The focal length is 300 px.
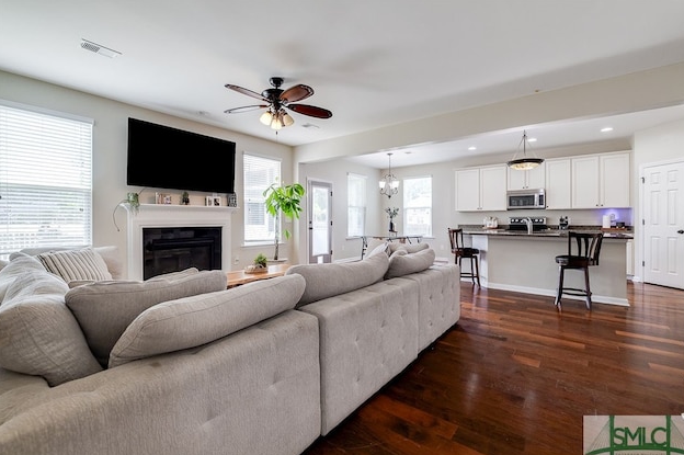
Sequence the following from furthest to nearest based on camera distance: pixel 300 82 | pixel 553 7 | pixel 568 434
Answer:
1. pixel 300 82
2. pixel 553 7
3. pixel 568 434

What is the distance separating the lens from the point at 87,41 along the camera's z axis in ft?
8.80

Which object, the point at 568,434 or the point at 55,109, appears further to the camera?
the point at 55,109

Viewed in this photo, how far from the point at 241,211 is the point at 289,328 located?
4444 mm

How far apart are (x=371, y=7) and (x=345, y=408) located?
270cm

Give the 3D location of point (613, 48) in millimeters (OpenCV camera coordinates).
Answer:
(2459, -1618, 2734)

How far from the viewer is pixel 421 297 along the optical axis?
2.52m

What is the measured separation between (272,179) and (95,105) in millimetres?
2832

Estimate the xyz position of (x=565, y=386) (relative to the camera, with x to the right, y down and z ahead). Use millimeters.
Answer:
(1565, 1115, 2105)

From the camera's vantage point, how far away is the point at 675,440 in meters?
1.56

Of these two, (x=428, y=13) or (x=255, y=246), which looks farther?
(x=255, y=246)

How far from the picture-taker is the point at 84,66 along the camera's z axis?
10.3 ft

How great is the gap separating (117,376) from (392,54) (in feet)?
10.1

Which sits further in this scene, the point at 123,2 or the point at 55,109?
the point at 55,109

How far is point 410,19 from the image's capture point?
93.2 inches

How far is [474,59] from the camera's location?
2.95m

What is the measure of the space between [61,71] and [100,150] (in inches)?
37.3

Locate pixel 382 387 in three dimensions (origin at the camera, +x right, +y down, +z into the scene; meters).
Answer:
(0.28, 1.10, 2.08)

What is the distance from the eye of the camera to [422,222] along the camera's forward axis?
8515 millimetres

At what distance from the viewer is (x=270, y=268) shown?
448 centimetres

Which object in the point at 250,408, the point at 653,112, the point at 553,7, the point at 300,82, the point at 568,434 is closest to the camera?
the point at 250,408

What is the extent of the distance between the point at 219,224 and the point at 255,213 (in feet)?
2.69

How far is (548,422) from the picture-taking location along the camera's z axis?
173cm
